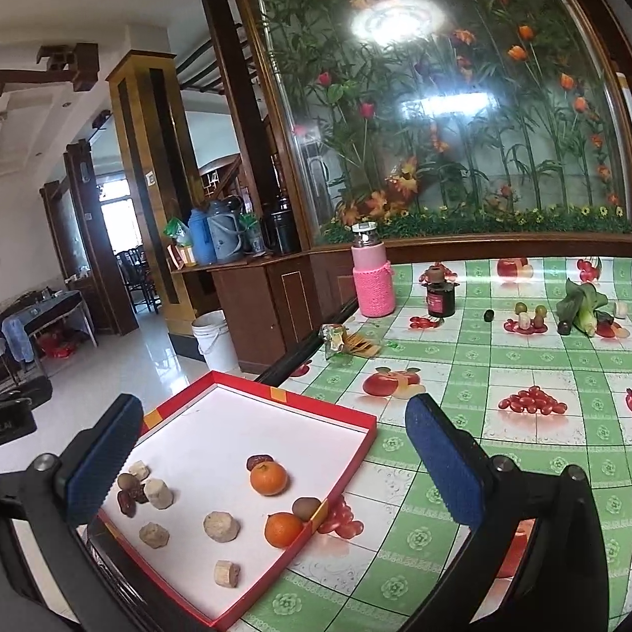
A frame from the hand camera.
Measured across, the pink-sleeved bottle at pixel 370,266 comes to 77 mm.
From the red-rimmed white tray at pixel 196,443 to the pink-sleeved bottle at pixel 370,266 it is 437 mm.
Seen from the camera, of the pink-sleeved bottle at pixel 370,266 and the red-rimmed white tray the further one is the pink-sleeved bottle.
